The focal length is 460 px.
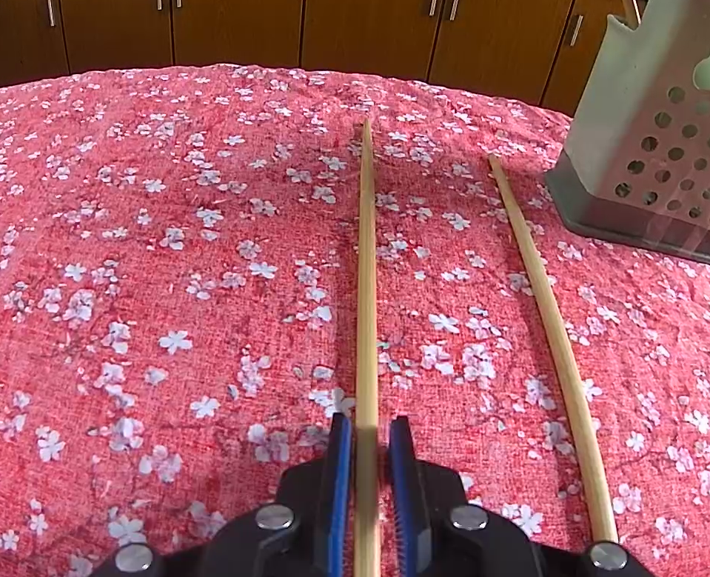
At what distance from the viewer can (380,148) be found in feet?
0.794

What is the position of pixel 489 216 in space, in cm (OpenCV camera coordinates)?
(6.5, -3.5, 21.3)

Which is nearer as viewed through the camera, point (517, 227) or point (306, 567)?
point (306, 567)

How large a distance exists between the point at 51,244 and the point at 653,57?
0.890 ft

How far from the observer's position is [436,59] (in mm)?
1220

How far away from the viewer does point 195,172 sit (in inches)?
8.36

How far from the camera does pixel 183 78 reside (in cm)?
29.1

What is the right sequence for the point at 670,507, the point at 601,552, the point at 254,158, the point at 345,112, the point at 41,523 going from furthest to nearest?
1. the point at 345,112
2. the point at 254,158
3. the point at 670,507
4. the point at 41,523
5. the point at 601,552

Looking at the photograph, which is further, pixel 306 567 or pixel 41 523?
pixel 41 523

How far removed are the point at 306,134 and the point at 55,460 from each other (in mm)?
203

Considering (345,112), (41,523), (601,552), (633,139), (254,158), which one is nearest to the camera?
(601,552)

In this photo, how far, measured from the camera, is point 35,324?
142 mm

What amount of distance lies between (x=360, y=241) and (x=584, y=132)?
0.434ft

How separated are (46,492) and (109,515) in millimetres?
23

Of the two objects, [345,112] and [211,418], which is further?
[345,112]

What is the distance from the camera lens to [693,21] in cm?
12.1

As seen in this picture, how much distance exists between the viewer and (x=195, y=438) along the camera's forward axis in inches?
4.85

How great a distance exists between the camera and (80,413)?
122 mm

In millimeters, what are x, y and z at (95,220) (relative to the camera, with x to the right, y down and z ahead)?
(-118, -33, 183)

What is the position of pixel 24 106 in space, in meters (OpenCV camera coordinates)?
(-0.256, -0.147, 0.265)

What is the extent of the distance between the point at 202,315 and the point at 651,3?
22.1cm

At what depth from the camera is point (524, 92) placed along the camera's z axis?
50.63 inches

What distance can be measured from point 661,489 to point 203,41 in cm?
141.0
